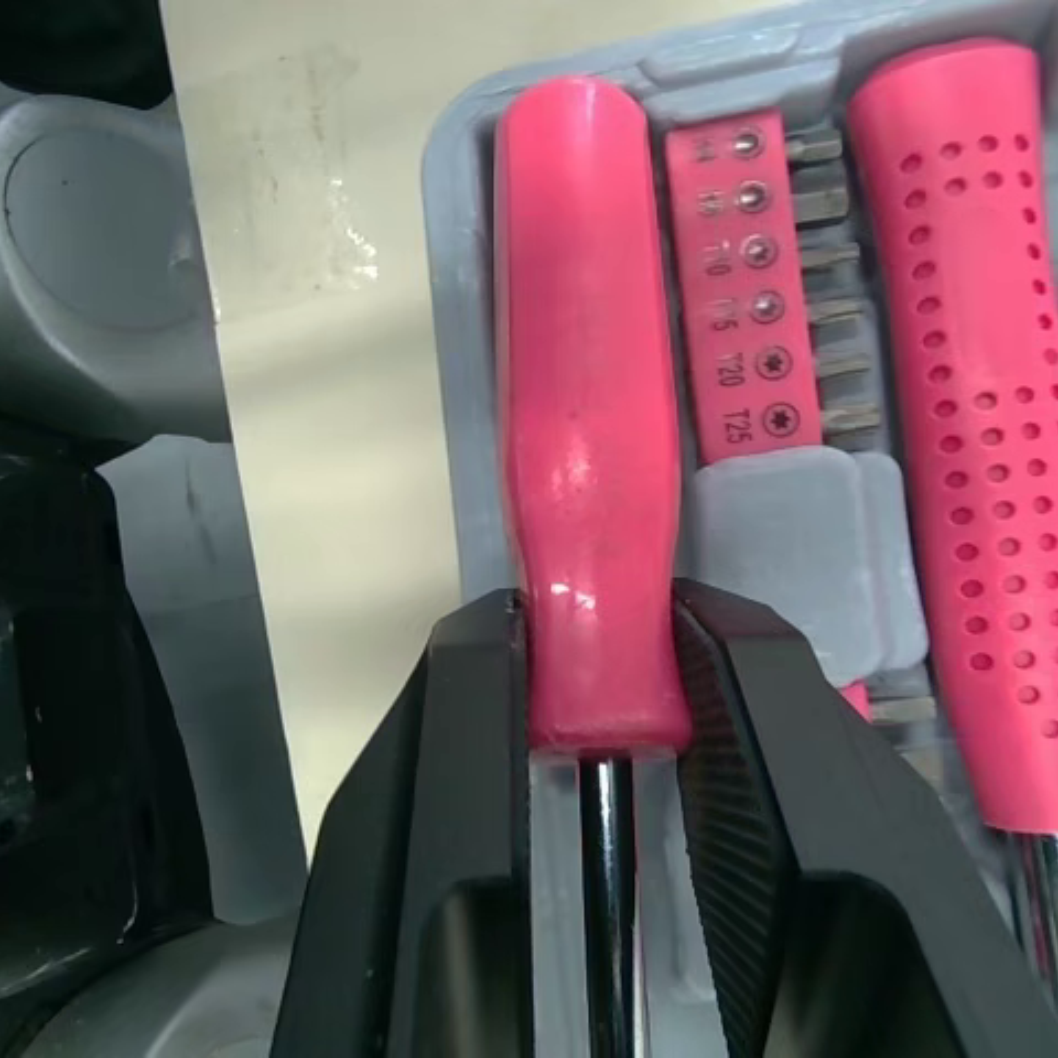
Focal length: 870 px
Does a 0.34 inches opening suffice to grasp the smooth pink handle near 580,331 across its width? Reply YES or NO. NO
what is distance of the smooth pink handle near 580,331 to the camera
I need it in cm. 10.0 centimeters
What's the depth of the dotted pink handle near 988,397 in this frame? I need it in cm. 11.1 centimeters
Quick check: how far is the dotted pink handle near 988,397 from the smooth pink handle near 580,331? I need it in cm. 5.5 centimeters
